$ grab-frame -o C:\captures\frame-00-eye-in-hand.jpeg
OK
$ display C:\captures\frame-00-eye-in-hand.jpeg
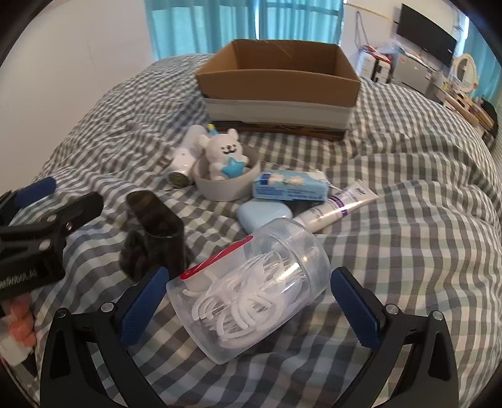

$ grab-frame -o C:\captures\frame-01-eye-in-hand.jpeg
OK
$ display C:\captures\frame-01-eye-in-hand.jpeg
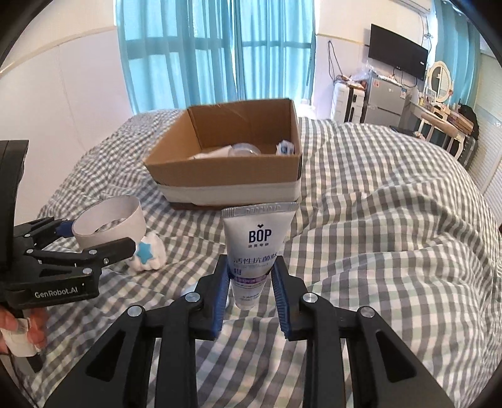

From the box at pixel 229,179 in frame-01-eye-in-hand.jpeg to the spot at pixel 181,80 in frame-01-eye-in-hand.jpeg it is 134.0 centimeters.
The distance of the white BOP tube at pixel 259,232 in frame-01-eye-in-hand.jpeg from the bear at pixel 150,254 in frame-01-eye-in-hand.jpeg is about 19.9 centimeters.
